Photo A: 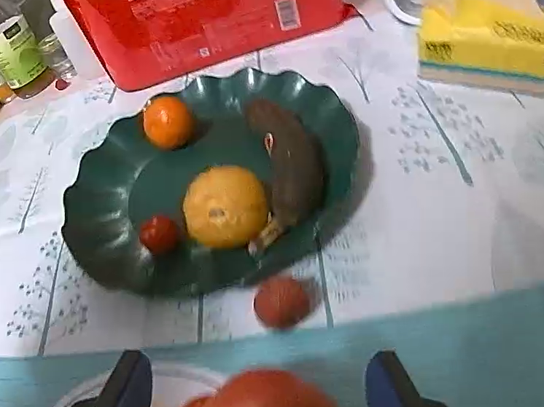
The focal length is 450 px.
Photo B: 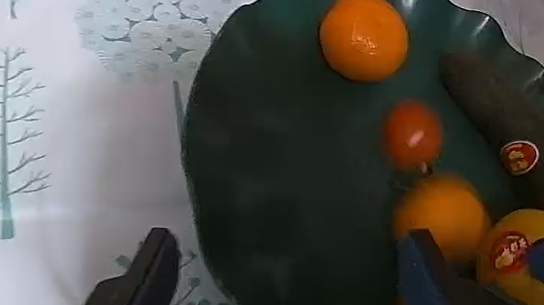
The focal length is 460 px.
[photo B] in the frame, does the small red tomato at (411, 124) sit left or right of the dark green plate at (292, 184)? right
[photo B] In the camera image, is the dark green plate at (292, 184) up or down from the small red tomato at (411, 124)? down
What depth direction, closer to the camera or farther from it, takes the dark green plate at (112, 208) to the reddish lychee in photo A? closer
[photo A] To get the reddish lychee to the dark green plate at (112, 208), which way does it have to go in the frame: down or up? up
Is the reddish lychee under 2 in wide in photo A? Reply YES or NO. YES
